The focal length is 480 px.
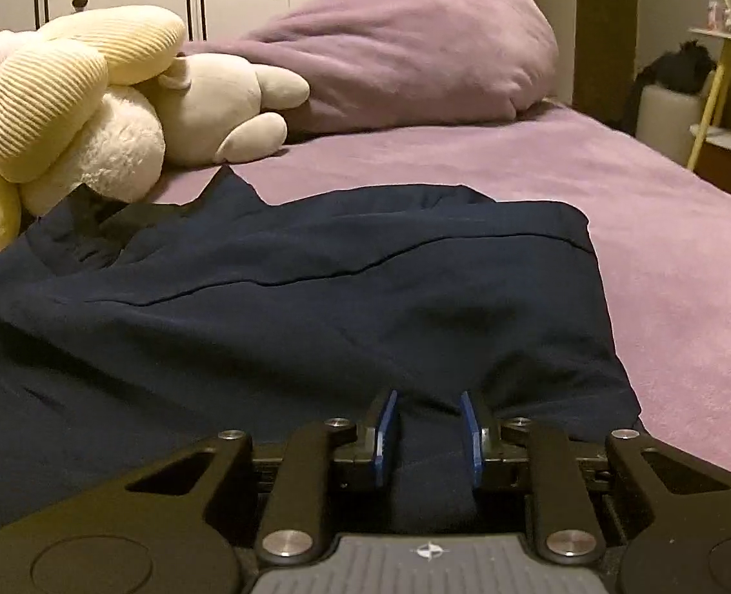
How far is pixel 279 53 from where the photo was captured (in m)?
0.590

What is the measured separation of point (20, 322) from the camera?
0.193 m

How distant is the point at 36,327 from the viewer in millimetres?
191

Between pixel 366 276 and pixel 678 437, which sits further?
pixel 366 276

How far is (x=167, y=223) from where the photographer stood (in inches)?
12.62

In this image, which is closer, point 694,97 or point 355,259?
point 355,259

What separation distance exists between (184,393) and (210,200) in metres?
0.210

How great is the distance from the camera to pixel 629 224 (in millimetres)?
295

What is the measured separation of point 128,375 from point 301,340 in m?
0.075

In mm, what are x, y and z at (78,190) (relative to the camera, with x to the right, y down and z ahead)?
(-245, -87, 347)

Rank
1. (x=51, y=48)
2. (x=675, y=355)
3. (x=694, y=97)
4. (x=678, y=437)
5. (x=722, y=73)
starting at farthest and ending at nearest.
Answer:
(x=694, y=97), (x=722, y=73), (x=51, y=48), (x=675, y=355), (x=678, y=437)

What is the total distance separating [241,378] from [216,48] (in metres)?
0.602

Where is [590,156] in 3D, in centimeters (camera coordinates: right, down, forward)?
(22.6, -14.4, 43.5)

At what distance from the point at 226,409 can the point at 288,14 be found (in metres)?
0.686

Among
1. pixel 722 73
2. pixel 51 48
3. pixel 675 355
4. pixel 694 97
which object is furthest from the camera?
pixel 694 97

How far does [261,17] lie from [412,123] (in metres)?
1.485

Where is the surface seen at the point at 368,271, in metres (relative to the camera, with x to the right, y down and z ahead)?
(0.001, -0.010, 0.200)

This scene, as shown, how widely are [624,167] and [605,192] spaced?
3.35 inches

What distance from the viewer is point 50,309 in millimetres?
197

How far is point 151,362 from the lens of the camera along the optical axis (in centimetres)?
17.7

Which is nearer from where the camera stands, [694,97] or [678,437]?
[678,437]

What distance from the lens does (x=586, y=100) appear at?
296.0 centimetres

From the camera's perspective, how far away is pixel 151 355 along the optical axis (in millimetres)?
177
